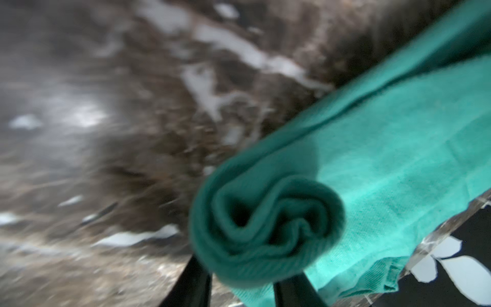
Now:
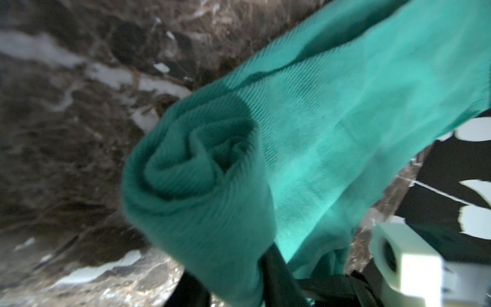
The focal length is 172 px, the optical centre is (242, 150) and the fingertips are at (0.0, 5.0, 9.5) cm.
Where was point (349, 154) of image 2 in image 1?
[443, 171]
